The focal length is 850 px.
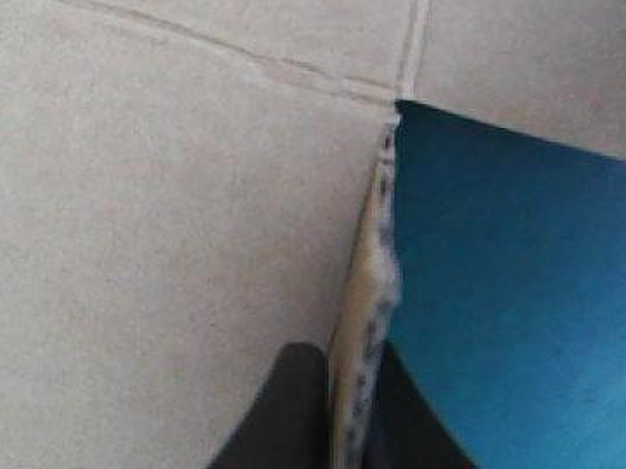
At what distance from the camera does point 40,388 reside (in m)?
0.199

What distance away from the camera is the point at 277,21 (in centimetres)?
16.8

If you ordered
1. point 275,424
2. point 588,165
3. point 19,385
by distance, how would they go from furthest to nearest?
1. point 19,385
2. point 588,165
3. point 275,424

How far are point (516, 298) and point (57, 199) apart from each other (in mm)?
100

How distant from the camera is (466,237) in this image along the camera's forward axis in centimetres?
17.3

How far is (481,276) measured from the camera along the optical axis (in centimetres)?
17.4

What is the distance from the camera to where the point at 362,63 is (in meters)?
0.166

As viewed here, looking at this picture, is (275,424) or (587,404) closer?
(275,424)

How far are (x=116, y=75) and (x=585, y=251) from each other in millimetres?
102

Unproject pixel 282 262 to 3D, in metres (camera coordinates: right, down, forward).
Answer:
(-0.006, 0.006, 0.179)

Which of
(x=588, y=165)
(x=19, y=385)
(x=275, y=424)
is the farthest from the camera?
(x=19, y=385)

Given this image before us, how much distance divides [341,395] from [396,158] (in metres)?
0.078

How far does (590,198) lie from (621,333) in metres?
0.028

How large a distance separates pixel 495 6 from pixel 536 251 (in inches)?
1.92

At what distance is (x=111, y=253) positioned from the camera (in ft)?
0.616

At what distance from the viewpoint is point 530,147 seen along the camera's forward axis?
0.165 meters

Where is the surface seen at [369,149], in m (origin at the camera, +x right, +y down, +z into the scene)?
(0.011, -0.017, 0.169)

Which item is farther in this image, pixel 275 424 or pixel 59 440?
pixel 59 440

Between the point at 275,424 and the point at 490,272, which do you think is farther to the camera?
the point at 490,272

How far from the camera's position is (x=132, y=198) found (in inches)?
7.23

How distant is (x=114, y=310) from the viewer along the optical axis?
191 millimetres

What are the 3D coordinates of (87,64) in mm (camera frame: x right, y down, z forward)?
(-48, -36, 179)

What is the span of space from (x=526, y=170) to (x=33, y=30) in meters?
0.106
